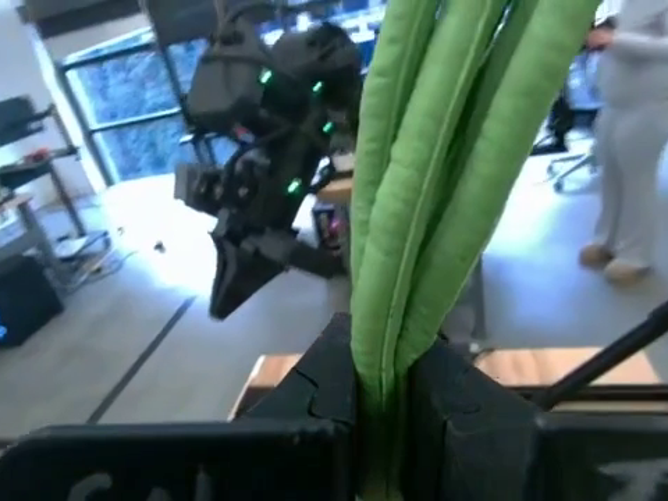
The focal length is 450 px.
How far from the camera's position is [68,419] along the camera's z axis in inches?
91.79

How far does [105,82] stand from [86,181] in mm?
1144

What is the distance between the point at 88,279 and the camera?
4.082m

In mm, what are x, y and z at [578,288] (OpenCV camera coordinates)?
(1394, 219, 2595)

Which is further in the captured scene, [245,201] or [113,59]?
[113,59]

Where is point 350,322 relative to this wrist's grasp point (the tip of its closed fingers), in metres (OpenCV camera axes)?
(-0.004, -0.004, -0.011)

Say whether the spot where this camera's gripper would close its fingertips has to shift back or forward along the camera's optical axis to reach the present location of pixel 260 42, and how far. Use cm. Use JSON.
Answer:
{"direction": "forward", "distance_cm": 22.5}

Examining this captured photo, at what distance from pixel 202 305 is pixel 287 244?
303.0cm

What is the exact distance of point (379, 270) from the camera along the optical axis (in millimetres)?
80

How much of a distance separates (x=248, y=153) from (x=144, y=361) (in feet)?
8.889

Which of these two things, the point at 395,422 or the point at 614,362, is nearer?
the point at 395,422

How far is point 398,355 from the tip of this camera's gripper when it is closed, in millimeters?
30

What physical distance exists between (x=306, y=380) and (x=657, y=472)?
0.149 feet

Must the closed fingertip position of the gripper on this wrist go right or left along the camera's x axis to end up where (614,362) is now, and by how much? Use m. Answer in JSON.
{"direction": "right", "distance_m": 0.403}

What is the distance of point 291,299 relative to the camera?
304.9 cm

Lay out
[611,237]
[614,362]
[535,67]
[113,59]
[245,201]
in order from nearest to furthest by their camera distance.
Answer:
[535,67], [245,201], [614,362], [611,237], [113,59]

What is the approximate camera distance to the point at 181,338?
2872mm

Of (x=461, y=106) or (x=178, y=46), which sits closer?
(x=461, y=106)

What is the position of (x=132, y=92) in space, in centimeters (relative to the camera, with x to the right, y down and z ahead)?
(-226.9, -178.0, 501.0)

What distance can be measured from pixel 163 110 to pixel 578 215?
4334mm

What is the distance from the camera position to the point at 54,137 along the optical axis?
449.4 centimetres

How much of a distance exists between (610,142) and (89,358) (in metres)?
3.244

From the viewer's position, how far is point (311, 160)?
38.1 centimetres

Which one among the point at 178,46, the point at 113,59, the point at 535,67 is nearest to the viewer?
the point at 535,67

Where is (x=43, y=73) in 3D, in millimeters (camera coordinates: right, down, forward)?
(-3185, -1946, 4833)

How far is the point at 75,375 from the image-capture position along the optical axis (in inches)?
106.69

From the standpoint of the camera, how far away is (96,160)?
5290mm
